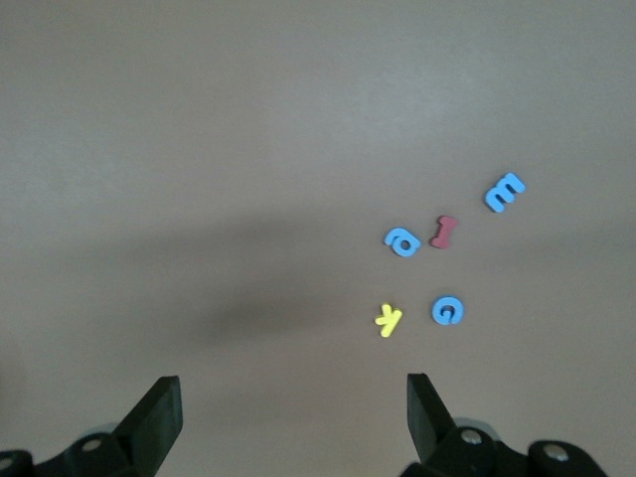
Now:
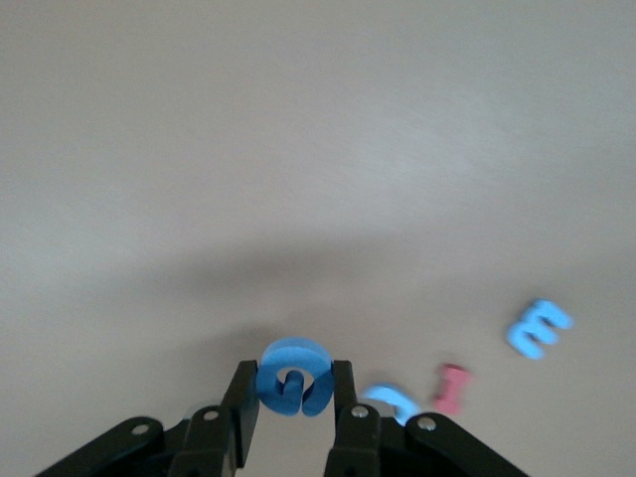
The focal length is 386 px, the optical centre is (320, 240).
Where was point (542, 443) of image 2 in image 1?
[500, 269]
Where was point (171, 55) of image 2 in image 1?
out of view
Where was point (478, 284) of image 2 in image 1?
[467, 162]
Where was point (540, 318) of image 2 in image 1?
[506, 185]
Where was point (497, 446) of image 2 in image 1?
[472, 271]
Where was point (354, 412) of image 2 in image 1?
on the gripper
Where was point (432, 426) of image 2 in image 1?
on the gripper
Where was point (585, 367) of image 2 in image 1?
[530, 218]
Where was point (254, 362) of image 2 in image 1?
on the gripper
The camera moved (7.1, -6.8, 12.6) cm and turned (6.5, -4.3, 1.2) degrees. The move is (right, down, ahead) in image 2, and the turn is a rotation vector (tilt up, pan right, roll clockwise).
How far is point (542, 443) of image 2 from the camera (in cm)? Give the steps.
In image 1: (500, 269)
Lens distortion: small
With the camera's turn undone = (500, 269) rotated by (-6.5, 4.3, -1.2) degrees = (541, 311)
Shift in y = 311 - 443 = -132 px
Pixels from centre = 311 - 240 = 71 px
Depth = (focal length * move down - pixels from centre * move ahead) / shift = (386 * (-6.8) - 71 * 12.6) / (-132) = (-2624.8 - 894.6) / (-132) = -3519.4 / (-132) = 26.7 cm
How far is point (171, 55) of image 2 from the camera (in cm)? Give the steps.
In image 1: out of view, so can't triangulate
Depth: about 25.0 cm
